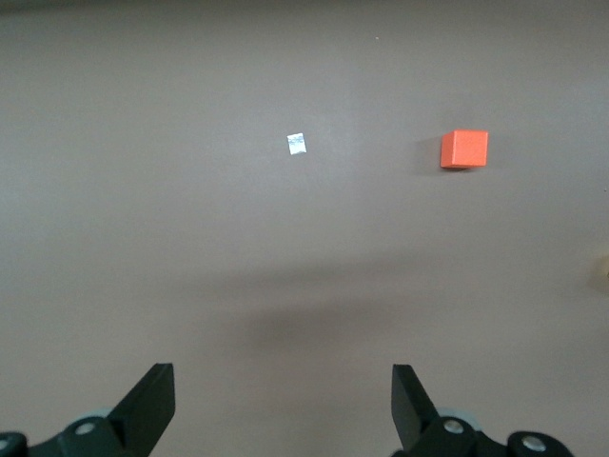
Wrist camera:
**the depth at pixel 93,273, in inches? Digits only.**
22.9

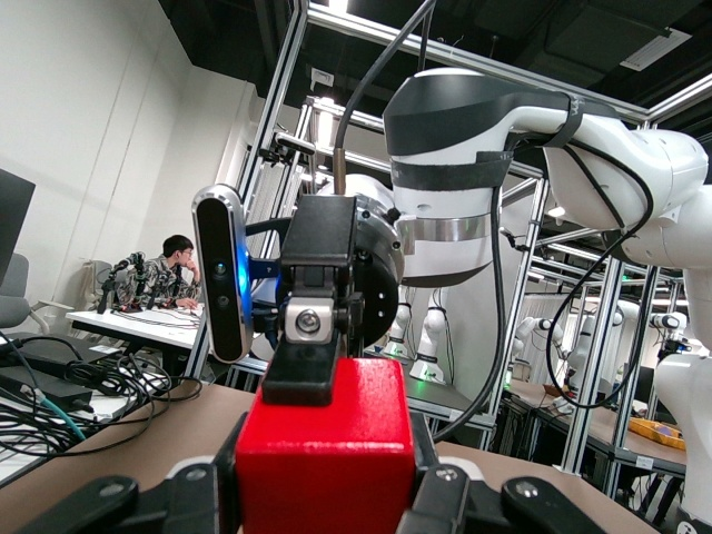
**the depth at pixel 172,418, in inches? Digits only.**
36.0

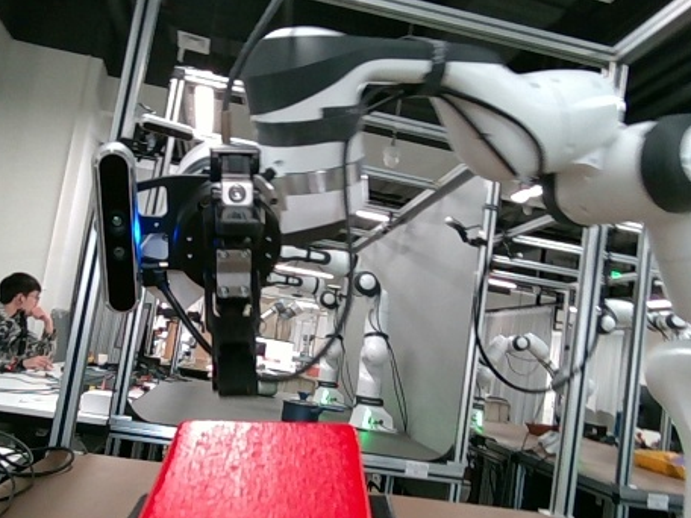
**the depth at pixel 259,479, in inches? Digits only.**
5.0

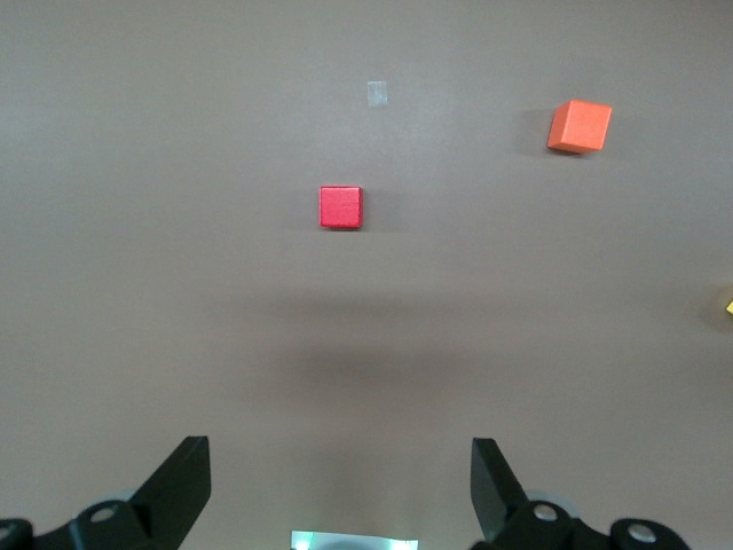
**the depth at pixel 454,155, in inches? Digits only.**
22.3

